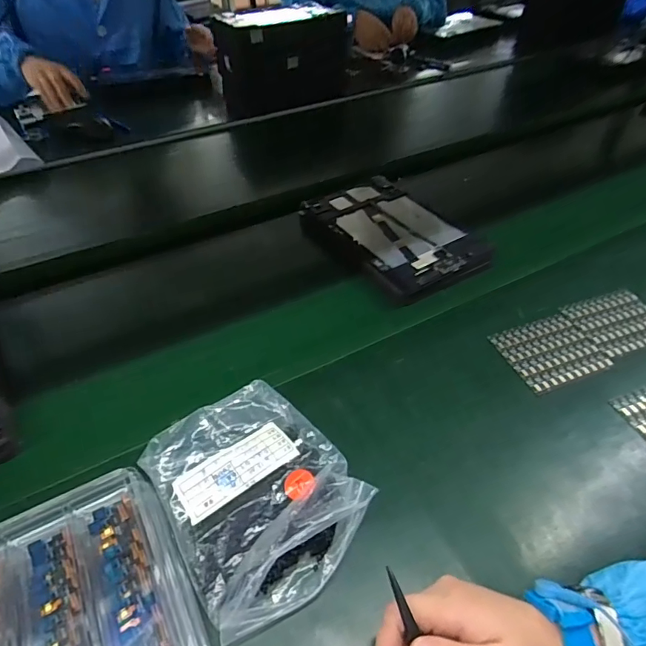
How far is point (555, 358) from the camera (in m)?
0.478
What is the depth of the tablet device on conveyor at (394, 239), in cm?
61.7
